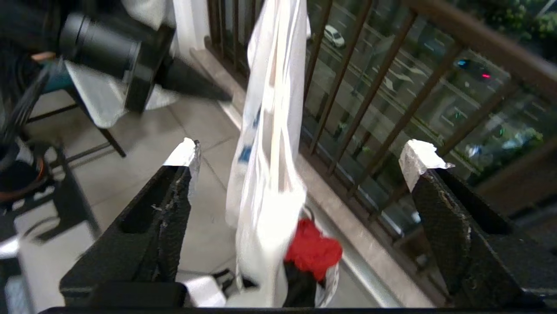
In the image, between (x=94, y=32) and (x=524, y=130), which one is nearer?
(x=94, y=32)

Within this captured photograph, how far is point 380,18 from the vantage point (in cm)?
71.7

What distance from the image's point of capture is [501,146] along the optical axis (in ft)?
2.025

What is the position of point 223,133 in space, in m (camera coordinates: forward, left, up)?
(1.634, 0.318, 0.140)

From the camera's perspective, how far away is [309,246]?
0.906m

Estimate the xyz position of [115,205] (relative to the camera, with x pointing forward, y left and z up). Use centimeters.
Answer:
(135.5, 78.8, -23.0)

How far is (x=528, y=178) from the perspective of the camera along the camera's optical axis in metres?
0.580

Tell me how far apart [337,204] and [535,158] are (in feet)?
2.098

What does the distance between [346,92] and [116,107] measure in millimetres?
886

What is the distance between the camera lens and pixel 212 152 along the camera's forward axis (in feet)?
5.104

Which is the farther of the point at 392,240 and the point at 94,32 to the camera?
the point at 392,240

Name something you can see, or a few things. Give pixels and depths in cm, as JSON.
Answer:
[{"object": "basket", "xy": [322, 279], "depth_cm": 91.0}]

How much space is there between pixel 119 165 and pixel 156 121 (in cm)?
33.3

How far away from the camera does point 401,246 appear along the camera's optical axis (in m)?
0.979

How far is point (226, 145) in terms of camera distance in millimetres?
1590

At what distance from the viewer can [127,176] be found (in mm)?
1444

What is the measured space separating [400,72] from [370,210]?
1.666ft

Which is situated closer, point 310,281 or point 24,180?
point 24,180
